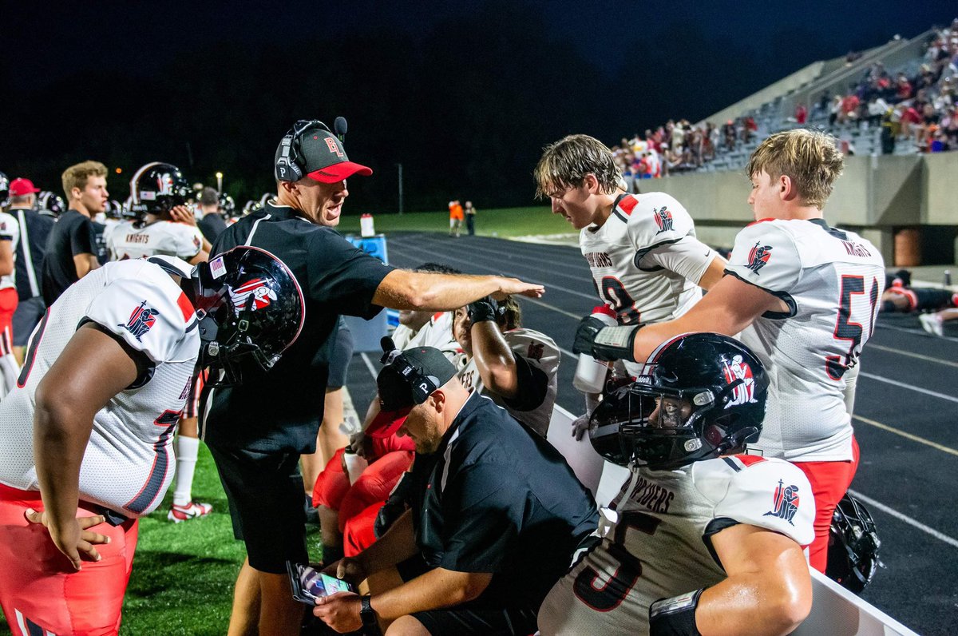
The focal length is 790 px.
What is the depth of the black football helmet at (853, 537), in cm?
278.5
